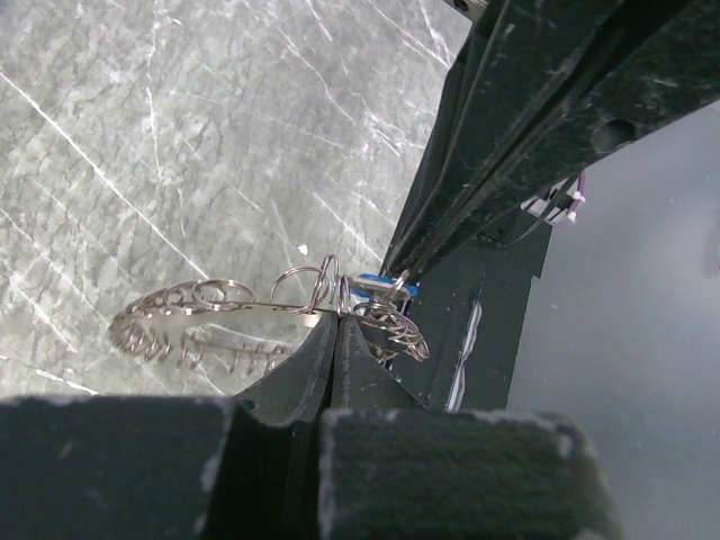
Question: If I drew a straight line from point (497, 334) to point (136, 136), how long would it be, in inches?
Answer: 14.8

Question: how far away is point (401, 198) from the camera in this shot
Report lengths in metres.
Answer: 0.440

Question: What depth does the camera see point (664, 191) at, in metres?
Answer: 0.538

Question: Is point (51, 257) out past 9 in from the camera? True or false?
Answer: true

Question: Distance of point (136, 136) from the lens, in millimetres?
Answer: 387

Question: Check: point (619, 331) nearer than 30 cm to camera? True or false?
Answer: false

